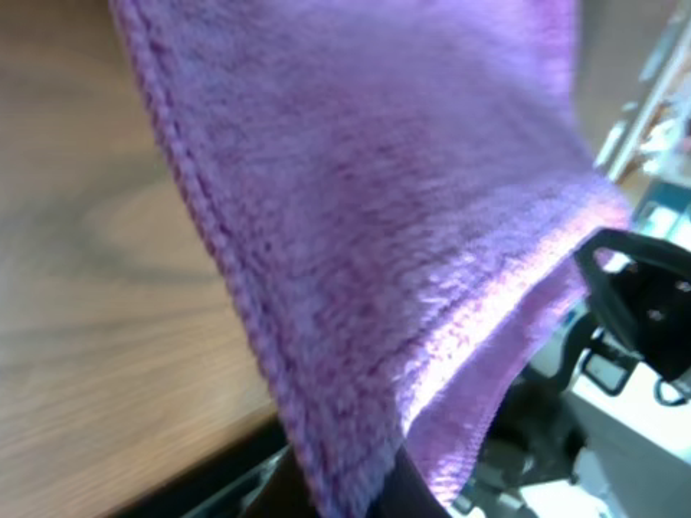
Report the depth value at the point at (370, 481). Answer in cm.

Roughly 6.3cm

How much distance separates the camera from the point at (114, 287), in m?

Roughly 0.165m

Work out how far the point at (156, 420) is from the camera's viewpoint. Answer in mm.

Roughly 220mm

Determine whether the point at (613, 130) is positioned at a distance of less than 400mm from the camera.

Nope

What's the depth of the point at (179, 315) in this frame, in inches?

Roughly 7.8in

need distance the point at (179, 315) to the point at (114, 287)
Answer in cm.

Roughly 3.8cm

